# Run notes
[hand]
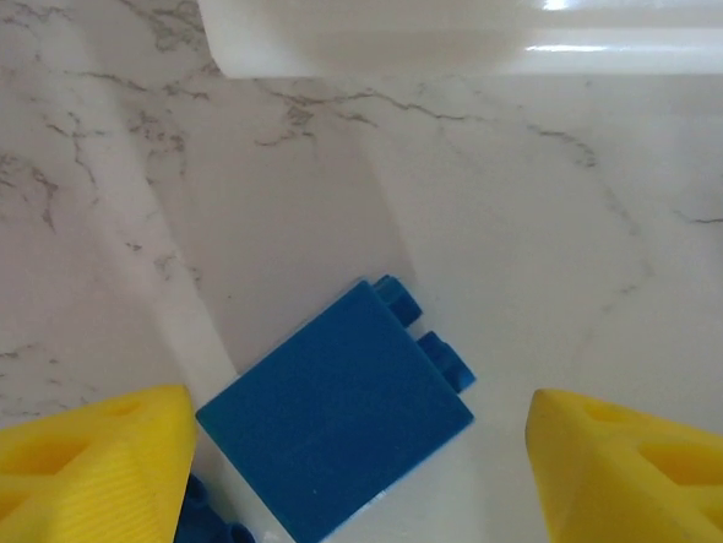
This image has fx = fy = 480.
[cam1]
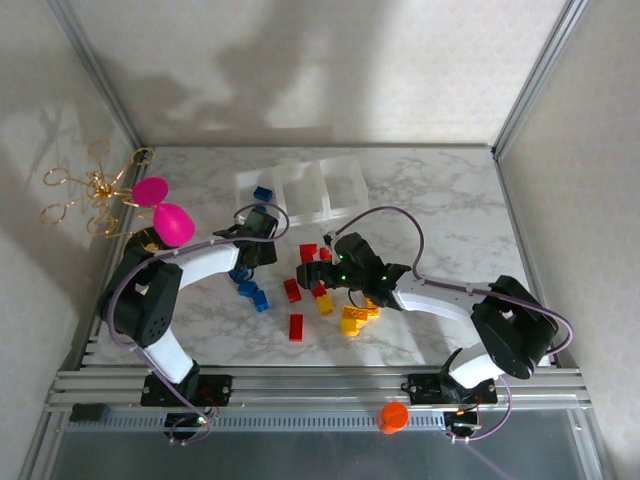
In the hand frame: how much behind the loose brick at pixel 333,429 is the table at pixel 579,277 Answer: That's about 1.3 in.
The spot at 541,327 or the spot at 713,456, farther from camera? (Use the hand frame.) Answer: My answer is the spot at 541,327.
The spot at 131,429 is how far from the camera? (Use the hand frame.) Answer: Its depth is about 2.9 in.
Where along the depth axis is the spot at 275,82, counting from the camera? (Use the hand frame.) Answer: Roughly 4.4 in.
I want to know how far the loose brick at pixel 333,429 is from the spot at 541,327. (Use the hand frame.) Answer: Roughly 2.3 in.
